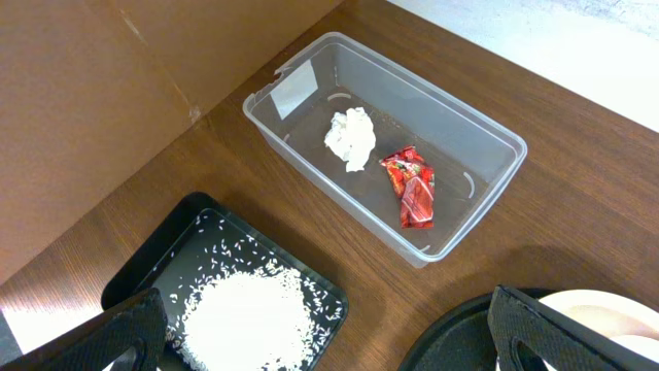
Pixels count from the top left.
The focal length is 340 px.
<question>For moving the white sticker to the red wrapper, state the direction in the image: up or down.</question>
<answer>down</answer>
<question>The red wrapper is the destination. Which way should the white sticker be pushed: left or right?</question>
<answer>right</answer>
